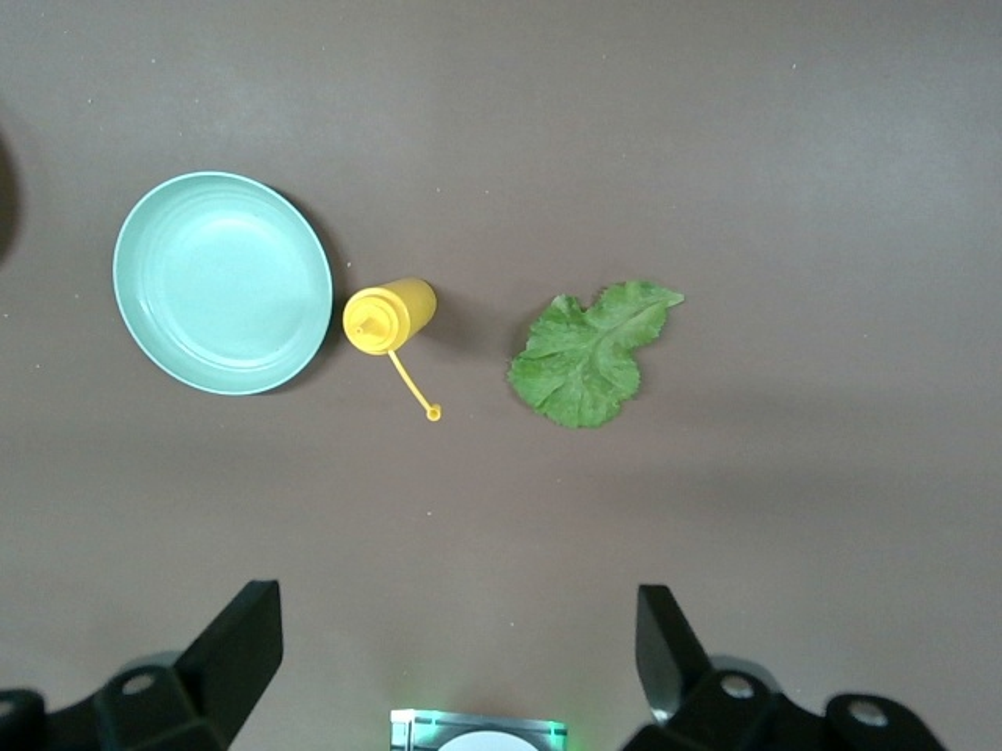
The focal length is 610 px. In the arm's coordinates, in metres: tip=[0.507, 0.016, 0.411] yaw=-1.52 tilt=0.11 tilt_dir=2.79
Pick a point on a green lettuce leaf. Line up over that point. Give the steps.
Green lettuce leaf: pixel (575, 374)
Going straight down, the gripper lands at: (506, 347)
Error right in the image ≈ 0.063 m
Error up in the image ≈ -0.023 m
Image right, in the arm's axes = (cos(yaw), sin(yaw)) = (cos(-1.52), sin(-1.52)) = (0.051, -0.999)
Image up, in the arm's axes = (-sin(yaw), cos(yaw)) = (0.999, 0.051)
Move = error right × image right + error up × image up = 0.063 × (0.051, -0.999) + (-0.023) × (0.999, 0.051) = (-0.020, -0.064) m
New position = tip + move = (0.507, 0.016) + (-0.020, -0.064) = (0.487, -0.048) m
Length of the move = √((-0.020)² + (-0.064)²) = 0.067 m
Lined up to begin with (within 0.02 m)? 0.067 ≥ 0.02, so no
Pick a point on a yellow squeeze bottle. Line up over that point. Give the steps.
Yellow squeeze bottle: pixel (387, 313)
Going straight down, the gripper lands at: (506, 347)
Error right in the image ≈ -0.076 m
Error up in the image ≈ 0.050 m
Image right, in the arm's axes = (cos(yaw), sin(yaw)) = (cos(-1.52), sin(-1.52)) = (0.051, -0.999)
Image up, in the arm's axes = (-sin(yaw), cos(yaw)) = (0.999, 0.051)
Move = error right × image right + error up × image up = -0.076 × (0.051, -0.999) + 0.050 × (0.999, 0.051) = (0.046, 0.078) m
New position = tip + move = (0.507, 0.016) + (0.046, 0.078) = (0.553, 0.094) m
Length of the move = √(0.046² + 0.078²) = 0.091 m
Lined up to begin with (within 0.02 m)? 0.091 ≥ 0.02, so no
